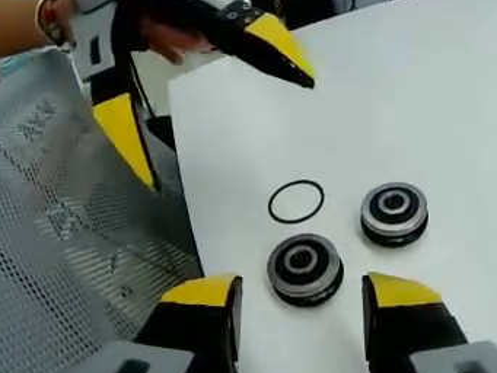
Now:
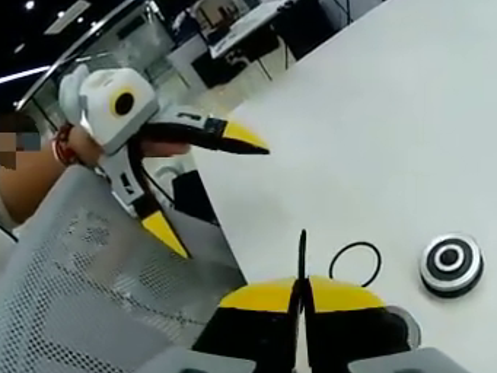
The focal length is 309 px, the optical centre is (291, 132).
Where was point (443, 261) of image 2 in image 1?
[387, 205]
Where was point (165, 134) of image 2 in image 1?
moved
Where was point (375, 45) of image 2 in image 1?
[370, 31]
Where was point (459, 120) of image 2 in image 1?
[432, 100]
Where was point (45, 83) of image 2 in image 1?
hidden
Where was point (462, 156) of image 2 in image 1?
[427, 129]
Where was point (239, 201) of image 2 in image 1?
[201, 130]
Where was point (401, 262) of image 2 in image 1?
[344, 205]
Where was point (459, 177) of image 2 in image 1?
[420, 144]
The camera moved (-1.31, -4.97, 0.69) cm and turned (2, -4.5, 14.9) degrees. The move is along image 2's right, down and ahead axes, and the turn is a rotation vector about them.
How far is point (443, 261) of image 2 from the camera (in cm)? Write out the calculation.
Match in image 1: (387, 205)
Lens distortion: too large to triangulate
Depth ≈ 16.7 cm
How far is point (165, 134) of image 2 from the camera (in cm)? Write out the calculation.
Match in image 1: it moved, so can't triangulate
Depth ≈ 29.8 cm
